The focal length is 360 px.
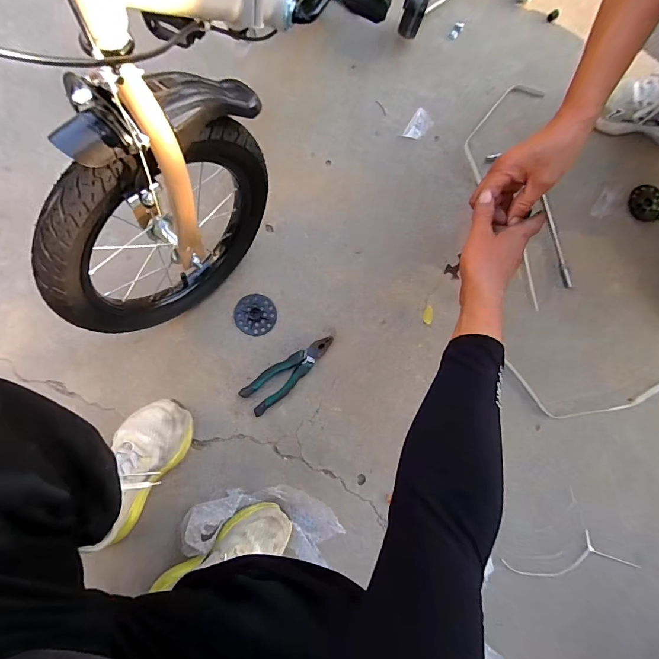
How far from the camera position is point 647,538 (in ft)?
2.170

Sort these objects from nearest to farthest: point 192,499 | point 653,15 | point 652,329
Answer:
point 653,15
point 192,499
point 652,329

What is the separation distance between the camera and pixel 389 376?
681mm

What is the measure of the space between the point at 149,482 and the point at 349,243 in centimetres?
53.7

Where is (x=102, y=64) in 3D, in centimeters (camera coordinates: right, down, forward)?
(-16.0, -18.4, 26.0)

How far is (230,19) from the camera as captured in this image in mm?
432

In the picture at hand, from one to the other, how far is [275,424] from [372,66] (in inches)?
28.23

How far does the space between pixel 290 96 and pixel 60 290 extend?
55.0 cm

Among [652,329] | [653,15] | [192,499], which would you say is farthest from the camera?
[652,329]

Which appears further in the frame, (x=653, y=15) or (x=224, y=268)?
(x=224, y=268)

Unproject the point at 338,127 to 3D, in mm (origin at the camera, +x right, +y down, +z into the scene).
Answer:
(15, -385, 725)

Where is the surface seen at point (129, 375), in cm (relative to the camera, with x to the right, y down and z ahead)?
(-36.0, 8.5, 63.1)

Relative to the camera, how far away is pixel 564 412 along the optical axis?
2.302 ft

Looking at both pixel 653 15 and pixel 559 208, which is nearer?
pixel 653 15

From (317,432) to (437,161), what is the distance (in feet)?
1.867

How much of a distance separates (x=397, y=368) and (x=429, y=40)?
0.653 metres

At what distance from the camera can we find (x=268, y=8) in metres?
0.522

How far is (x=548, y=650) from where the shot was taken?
0.730m

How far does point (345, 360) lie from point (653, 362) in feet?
1.877

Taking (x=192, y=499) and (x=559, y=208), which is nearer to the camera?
(x=192, y=499)

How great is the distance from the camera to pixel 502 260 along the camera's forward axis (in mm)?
402

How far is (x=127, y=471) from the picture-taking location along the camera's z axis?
51.9 centimetres

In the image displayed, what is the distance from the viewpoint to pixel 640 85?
0.701 meters
